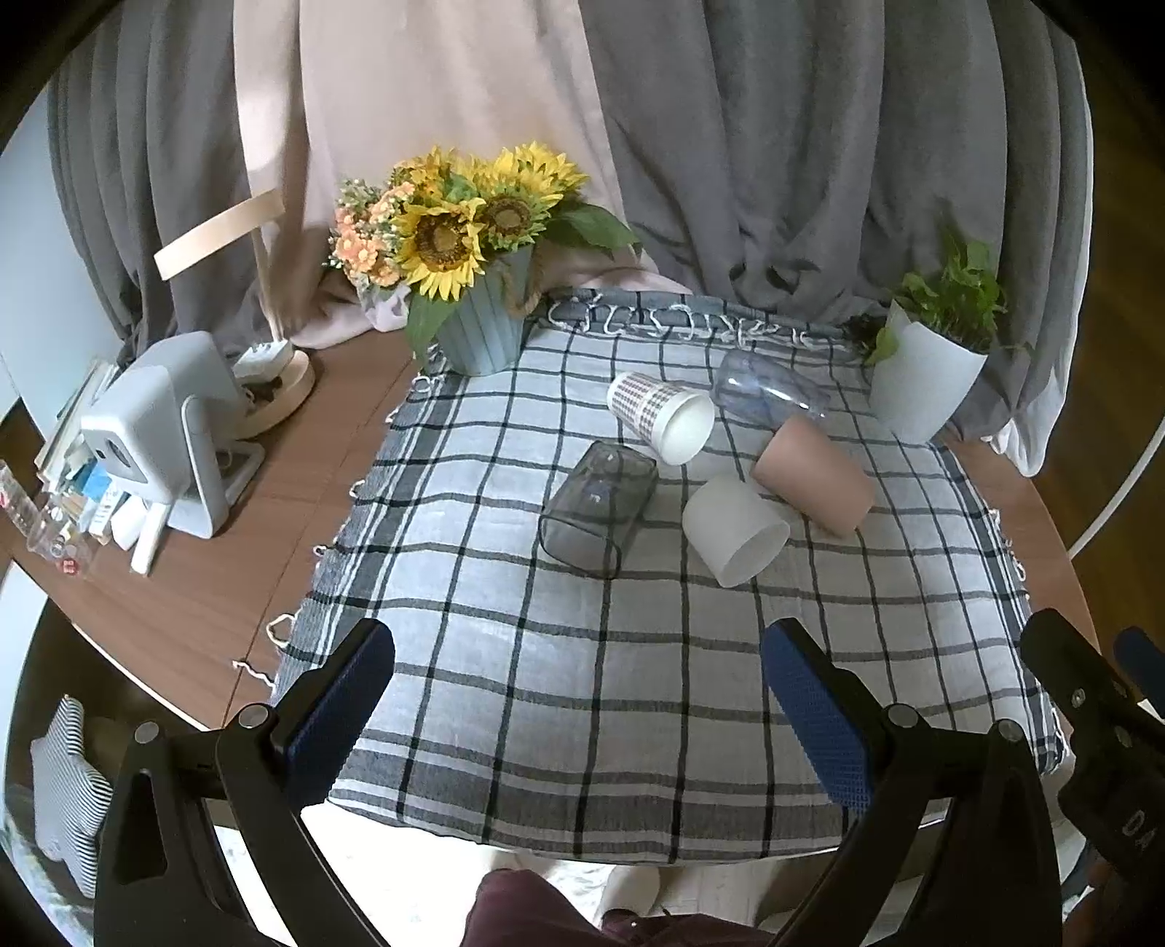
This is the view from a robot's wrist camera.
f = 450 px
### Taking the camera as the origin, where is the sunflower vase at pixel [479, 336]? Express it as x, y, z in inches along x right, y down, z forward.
(-4.4, -7.1, 19.0)

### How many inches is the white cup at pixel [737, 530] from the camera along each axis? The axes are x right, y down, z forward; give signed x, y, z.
(4.4, 1.0, 11.7)

